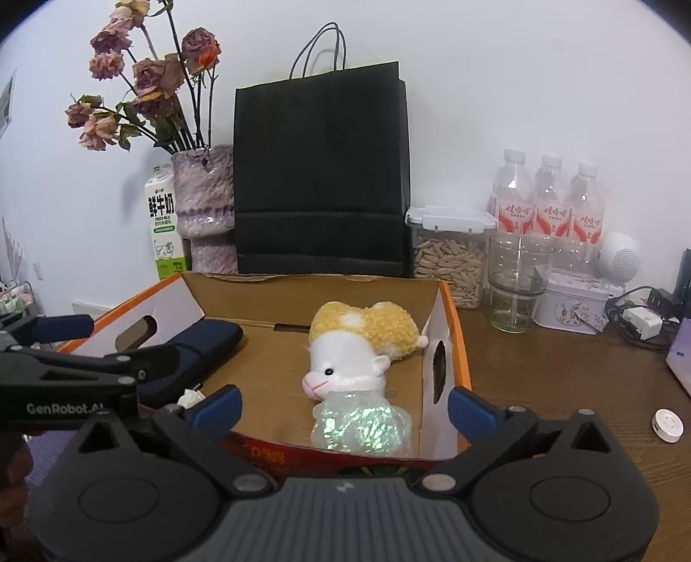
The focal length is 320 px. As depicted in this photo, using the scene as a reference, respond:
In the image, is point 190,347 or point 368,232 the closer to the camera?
point 190,347

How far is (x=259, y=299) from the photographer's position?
1.260 feet

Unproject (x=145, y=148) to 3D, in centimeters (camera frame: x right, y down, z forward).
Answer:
(-48.0, -39.0, 58.2)

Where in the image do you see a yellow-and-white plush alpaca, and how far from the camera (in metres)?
[359,350], 0.254 metres

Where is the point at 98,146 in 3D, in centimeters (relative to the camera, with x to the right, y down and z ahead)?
(-41.1, -27.5, 35.8)

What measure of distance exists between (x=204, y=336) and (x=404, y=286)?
0.725ft

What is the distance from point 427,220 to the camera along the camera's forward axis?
1.251 ft

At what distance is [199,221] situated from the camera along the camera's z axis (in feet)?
1.540

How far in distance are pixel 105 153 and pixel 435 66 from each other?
843mm

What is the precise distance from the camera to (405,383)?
11.31 inches

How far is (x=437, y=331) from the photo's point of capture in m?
0.291

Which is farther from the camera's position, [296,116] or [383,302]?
[296,116]

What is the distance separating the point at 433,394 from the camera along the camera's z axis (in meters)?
0.237

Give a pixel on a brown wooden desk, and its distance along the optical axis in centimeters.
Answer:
(540, 368), 29.6 centimeters

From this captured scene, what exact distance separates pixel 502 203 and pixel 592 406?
0.977 feet

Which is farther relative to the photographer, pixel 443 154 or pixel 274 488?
pixel 443 154

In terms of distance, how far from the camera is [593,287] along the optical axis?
33.7 centimetres

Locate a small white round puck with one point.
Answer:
[668,426]

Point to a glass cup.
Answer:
(518, 281)

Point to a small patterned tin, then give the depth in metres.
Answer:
(570, 307), 0.350 metres

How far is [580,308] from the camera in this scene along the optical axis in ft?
1.129

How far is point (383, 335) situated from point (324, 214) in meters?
0.215
